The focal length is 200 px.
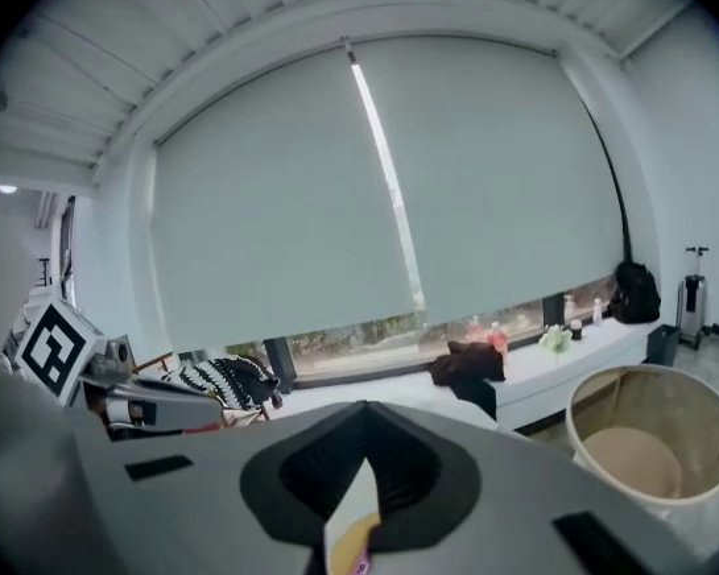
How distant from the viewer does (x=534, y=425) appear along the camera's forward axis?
0.632 metres

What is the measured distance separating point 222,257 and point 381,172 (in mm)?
981

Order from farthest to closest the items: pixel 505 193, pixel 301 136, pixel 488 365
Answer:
pixel 301 136
pixel 505 193
pixel 488 365

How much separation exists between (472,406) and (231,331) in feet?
4.125

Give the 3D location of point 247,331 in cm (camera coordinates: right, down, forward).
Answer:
(-63.8, 24.0, 103.7)

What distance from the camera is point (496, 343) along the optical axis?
855 mm

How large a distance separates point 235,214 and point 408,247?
3.148 ft

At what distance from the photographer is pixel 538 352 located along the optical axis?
0.798 m

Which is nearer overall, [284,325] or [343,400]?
[343,400]

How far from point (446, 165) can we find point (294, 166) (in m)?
0.757

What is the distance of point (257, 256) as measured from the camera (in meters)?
1.004

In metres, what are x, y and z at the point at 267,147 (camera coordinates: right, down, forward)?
(-0.527, -0.801, 0.972)

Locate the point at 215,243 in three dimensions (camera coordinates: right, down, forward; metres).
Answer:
(-0.848, -0.272, 1.045)

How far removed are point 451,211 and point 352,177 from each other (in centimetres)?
49.5

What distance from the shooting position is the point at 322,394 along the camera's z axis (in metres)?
0.989

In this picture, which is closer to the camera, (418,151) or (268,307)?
(418,151)

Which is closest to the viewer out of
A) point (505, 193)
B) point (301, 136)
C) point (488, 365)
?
point (488, 365)

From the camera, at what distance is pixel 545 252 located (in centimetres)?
78.8

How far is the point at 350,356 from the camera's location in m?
1.228

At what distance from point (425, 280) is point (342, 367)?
2.419ft

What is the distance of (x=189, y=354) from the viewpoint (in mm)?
1233

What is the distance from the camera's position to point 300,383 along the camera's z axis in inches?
43.16
